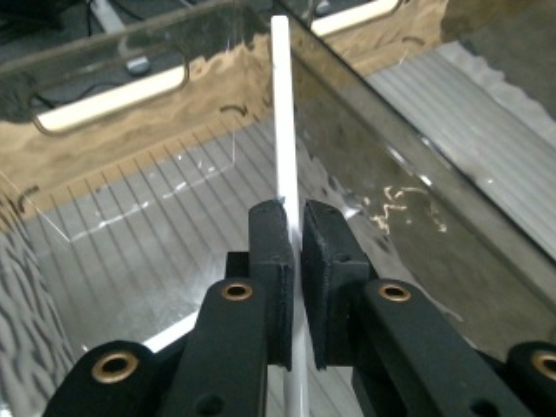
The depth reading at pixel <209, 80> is 22.7 centimetres.
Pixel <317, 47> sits 18.4 centimetres from the camera.
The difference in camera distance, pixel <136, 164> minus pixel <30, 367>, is 10.9 centimetres.
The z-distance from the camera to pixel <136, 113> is 21.8 centimetres.
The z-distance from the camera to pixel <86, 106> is 19.8 centimetres.
